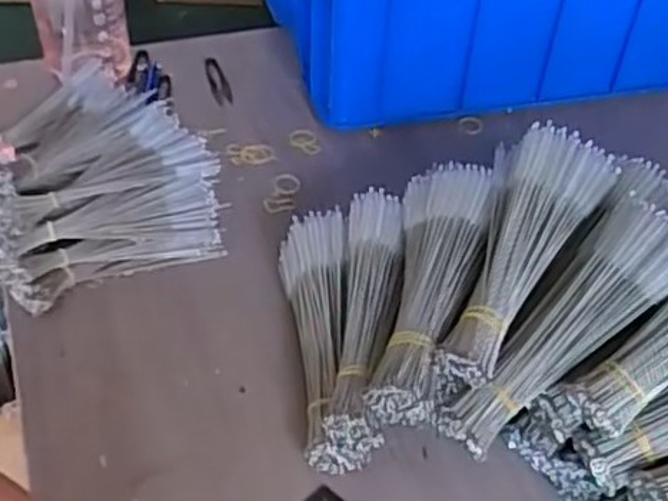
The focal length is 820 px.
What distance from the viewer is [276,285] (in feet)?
2.696

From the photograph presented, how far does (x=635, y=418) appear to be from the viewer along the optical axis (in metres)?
0.619

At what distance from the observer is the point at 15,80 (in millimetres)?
1070

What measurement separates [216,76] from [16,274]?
441 mm

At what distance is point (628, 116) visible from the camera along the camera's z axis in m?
1.104

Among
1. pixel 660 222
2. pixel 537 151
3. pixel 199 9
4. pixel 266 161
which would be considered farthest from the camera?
pixel 199 9

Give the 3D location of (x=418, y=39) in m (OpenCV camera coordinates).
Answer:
(0.105, -0.263, 1.020)

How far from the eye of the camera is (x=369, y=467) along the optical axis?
0.719m

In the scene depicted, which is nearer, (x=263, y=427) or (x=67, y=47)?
(x=263, y=427)

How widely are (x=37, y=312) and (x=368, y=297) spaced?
0.323 meters

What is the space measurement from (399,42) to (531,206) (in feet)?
1.326

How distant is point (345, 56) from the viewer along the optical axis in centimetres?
102.9

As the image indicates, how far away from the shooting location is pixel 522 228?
27.10 inches

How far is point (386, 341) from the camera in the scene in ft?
2.160

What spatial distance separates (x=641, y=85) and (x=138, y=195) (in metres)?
0.716

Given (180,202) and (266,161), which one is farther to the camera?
(266,161)

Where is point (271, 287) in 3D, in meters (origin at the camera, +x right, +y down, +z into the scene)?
(-0.063, 0.037, 0.825)

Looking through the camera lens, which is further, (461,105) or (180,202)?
(461,105)

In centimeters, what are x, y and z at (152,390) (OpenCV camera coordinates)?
(-16.2, 12.5, 73.6)

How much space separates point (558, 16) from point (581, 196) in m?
0.417

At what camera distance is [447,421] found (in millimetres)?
631

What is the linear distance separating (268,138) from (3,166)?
0.316 meters

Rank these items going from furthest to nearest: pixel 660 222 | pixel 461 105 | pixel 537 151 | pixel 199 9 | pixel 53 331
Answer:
pixel 199 9
pixel 461 105
pixel 53 331
pixel 537 151
pixel 660 222
